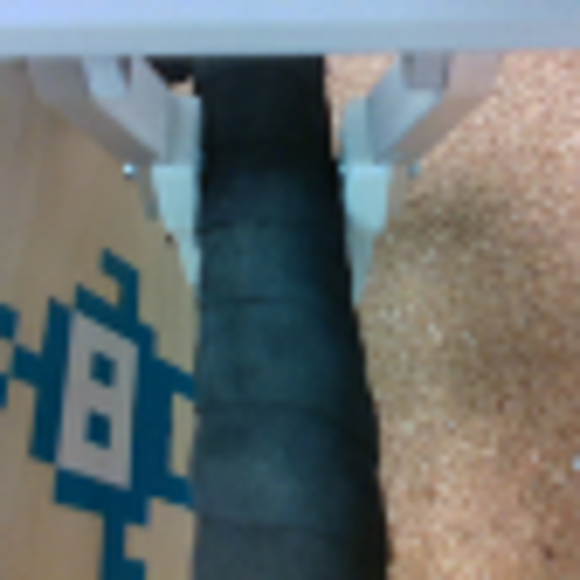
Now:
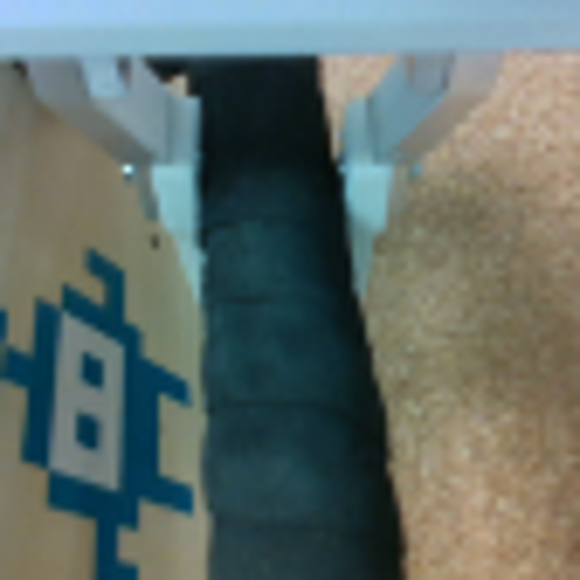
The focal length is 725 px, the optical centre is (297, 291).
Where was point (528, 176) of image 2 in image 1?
out of view
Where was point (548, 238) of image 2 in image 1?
out of view
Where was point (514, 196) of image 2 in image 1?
out of view
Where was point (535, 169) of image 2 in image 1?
out of view
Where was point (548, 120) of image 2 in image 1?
out of view
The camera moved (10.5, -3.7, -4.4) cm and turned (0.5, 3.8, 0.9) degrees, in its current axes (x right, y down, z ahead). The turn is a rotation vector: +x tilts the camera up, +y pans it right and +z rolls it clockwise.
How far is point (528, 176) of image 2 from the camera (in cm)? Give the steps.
Match in image 1: out of view, so can't triangulate
Depth ~ 28.6 cm
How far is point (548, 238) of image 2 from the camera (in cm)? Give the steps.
Match in image 1: out of view, so can't triangulate
Depth ~ 27.2 cm
